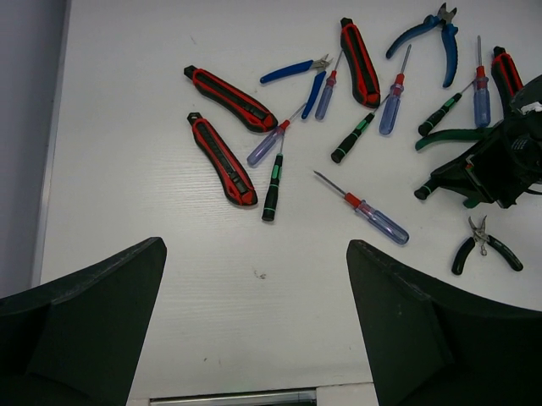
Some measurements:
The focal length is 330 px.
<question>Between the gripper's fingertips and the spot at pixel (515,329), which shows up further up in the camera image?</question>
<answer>the gripper's fingertips</answer>
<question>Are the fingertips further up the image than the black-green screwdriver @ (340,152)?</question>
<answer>no</answer>
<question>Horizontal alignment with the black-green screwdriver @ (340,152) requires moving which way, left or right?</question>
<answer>right</answer>
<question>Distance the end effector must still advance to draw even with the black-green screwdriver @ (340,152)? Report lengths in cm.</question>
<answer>27.4</answer>
